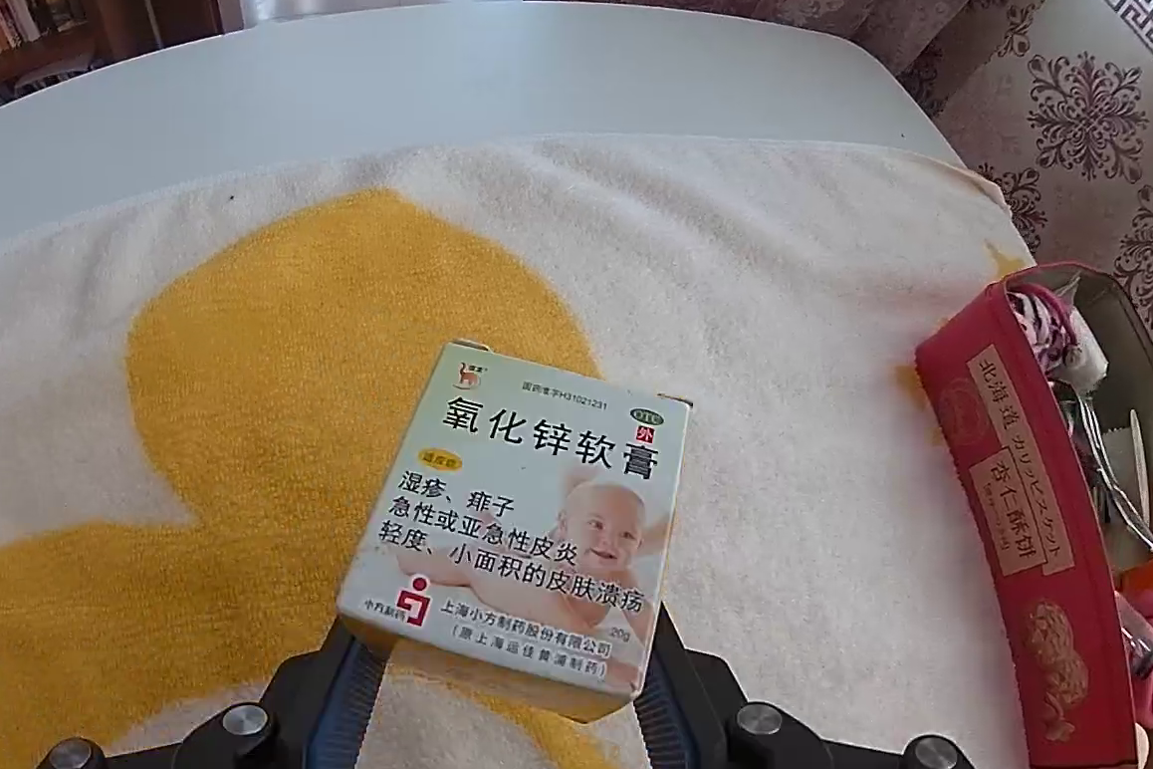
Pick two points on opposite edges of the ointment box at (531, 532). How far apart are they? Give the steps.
True size ≈ 4.4 cm
Edge pixels: (381, 492), (664, 569)
Size in pixels = √((664 - 381)² + (569 - 492)²) = 293 px
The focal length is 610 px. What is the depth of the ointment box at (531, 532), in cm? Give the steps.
Depth = focal length × true size / size in pixels = 610 × 4.4 / 293 = 9.2 cm
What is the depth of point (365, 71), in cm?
25.7
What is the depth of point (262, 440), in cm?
17.8
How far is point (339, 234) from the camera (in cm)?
20.5
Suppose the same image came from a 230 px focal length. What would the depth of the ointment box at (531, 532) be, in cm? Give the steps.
Depth = focal length × true size / size in pixels = 230 × 4.4 / 293 = 3.5 cm
